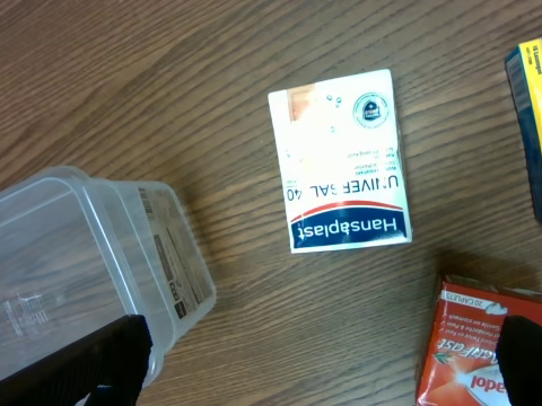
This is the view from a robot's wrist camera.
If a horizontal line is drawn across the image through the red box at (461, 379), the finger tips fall above it.
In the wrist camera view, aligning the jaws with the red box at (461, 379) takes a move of 0.09 m right and 0.13 m down.
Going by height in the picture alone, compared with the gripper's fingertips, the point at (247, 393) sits lower.
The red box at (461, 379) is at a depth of 0.23 m.
